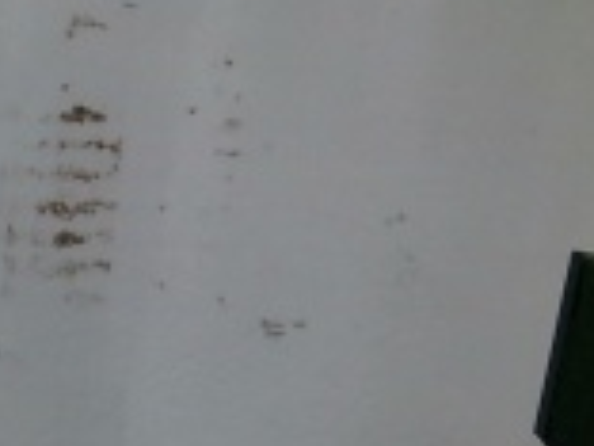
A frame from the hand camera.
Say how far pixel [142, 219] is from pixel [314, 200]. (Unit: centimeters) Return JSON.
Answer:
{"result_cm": 6.2}
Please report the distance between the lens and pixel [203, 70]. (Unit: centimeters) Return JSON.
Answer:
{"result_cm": 30.3}
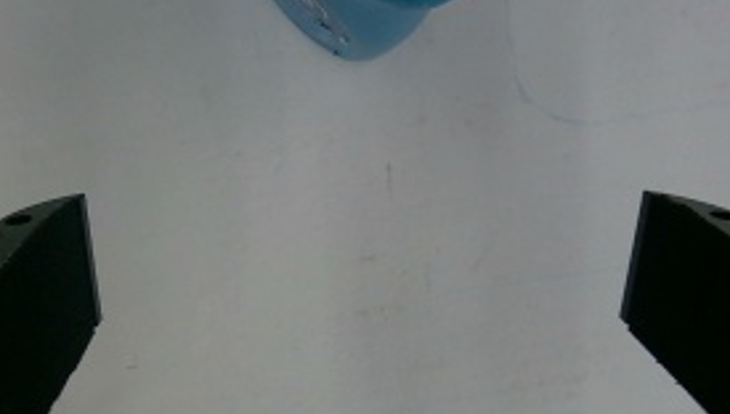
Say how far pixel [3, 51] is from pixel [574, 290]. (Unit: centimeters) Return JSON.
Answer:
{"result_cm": 29.5}
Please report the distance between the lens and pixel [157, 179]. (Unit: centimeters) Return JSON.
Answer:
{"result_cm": 26.6}
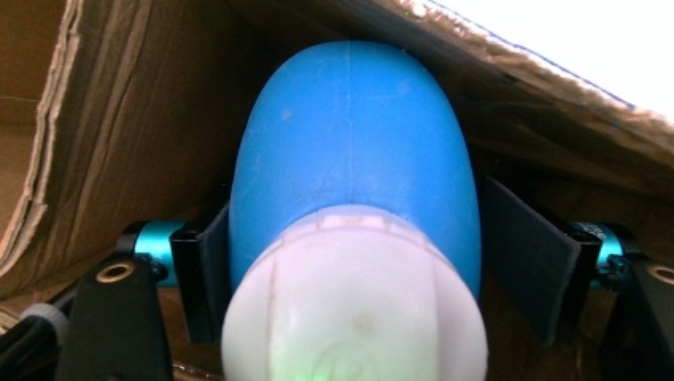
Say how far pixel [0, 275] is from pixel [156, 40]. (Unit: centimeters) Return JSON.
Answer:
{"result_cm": 6.6}
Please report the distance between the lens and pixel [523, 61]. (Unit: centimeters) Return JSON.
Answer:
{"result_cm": 6.4}
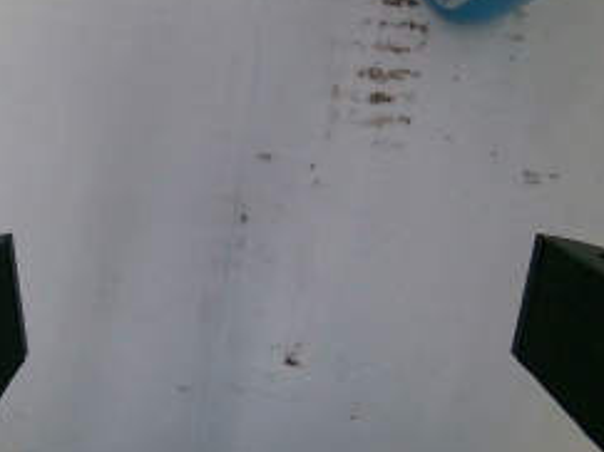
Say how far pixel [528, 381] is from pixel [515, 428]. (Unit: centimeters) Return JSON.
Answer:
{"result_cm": 2.5}
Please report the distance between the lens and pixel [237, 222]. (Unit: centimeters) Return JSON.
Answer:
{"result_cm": 26.5}
